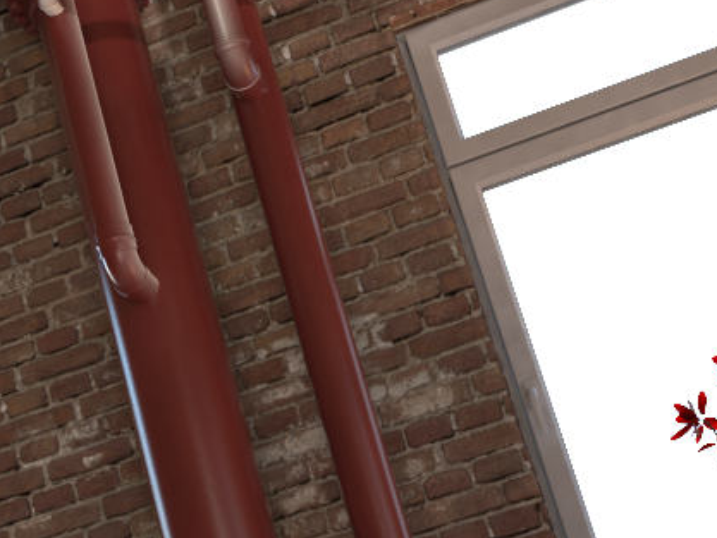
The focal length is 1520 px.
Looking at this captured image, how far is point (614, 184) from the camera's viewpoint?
3744 mm

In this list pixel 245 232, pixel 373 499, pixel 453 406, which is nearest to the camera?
pixel 373 499

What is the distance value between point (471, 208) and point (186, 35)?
2.96 ft

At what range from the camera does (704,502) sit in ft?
11.4

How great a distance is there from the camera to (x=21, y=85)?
161 inches

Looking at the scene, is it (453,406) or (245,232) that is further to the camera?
(245,232)

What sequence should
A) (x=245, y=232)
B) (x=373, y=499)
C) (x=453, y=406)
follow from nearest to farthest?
(x=373, y=499) → (x=453, y=406) → (x=245, y=232)

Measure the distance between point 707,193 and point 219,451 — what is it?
1.32 metres

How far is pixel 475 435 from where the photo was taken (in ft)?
11.6

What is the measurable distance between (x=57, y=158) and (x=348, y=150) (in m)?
0.79

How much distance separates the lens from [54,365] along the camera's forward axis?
3.82 meters

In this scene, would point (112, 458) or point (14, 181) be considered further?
point (14, 181)

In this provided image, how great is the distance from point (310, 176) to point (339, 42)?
36cm

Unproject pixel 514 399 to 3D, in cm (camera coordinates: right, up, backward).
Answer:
(37, -31, -364)

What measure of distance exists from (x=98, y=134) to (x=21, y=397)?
772mm

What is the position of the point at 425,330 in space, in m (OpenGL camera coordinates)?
(0.16, -0.15, -3.64)

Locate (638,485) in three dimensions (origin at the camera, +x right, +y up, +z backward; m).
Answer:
(0.64, -0.50, -3.51)

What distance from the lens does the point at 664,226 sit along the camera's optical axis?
3686 millimetres

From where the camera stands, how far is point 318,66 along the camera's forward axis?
391 cm

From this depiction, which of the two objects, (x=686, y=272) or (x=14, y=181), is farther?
(x=14, y=181)

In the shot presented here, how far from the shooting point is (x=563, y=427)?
3.59m

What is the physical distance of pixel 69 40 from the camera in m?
3.54

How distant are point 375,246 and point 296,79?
506mm
